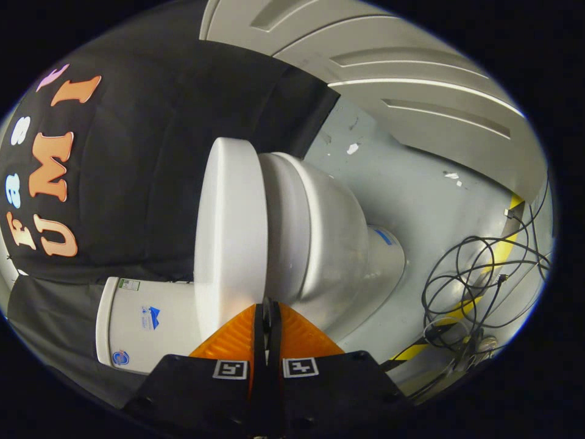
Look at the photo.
[request] Give me the range from the camera to the white tank. Answer in a sentence. If something is missing from the image, reply "None".
[reply] The camera is 335 millimeters from the white tank.
[request] Which one is farther, camera-wise: pixel [164, 196] or pixel [144, 147]? Answer in a sentence.
[reply] Pixel [164, 196] is further away.
[request] Depth to pixel [157, 137], please. Answer in a sentence.
[reply] The camera is 671 millimeters from pixel [157, 137].
[request] What is the distance between the camera and the grey floor at [406, 196]? Tell me briefly. If something is missing from the image, reply "None".
[reply] Maybe 543 millimeters.
